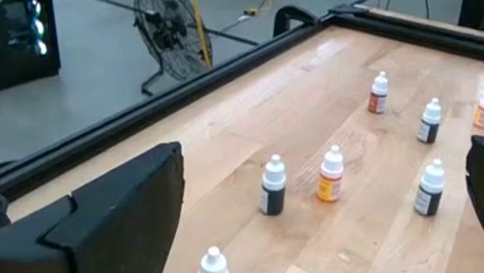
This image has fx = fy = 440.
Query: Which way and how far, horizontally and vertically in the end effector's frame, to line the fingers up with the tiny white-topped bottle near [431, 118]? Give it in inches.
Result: right 5.7; down 5.7
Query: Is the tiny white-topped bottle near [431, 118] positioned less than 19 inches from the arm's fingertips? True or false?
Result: true
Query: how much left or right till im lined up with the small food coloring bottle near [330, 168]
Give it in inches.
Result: right 1.1
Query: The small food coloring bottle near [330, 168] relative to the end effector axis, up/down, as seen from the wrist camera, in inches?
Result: down 5.5
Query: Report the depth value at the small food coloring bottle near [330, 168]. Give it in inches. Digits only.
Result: 14.2
